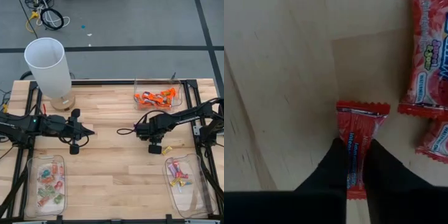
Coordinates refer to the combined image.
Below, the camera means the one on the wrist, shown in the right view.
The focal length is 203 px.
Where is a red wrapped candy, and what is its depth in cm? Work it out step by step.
Position in the image: (361, 140)
Edge pixels: (363, 102), (363, 199)
Apparent span = 199 − 102 = 97 px
Physical span ≈ 4.5 cm
Depth = focal length × physical span ÷ apparent span = 203 × 4.5 ÷ 97 = 9.4 cm
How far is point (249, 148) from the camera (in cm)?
10.7
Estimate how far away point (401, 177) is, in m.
0.065
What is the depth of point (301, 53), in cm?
9.0
